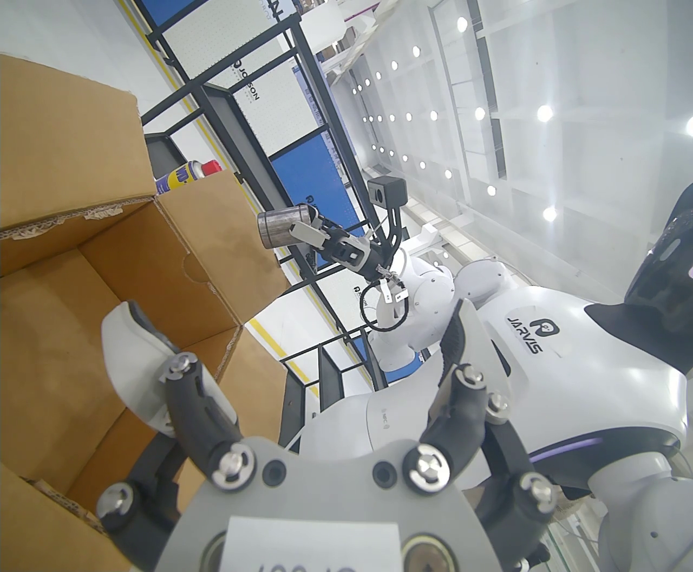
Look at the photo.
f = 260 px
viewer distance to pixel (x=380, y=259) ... 40 centimeters
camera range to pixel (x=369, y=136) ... 723 centimeters
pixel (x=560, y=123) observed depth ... 374 centimeters
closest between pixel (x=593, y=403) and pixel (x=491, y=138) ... pixel (x=593, y=403)
